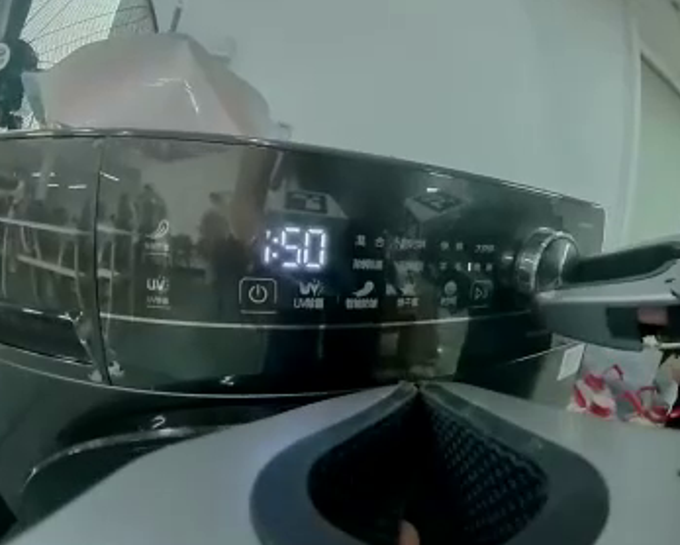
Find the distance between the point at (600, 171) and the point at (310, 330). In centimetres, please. Just about 166.5 cm.
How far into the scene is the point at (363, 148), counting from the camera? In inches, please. Looks like 34.2 in.
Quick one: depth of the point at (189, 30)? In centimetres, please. Roughly 68.8 cm from the viewpoint.
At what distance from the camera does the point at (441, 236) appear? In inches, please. It's roughly 6.5 in from the lens.
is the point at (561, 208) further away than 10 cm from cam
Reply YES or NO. YES
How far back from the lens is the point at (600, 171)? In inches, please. I'd estimate 41.8 in.
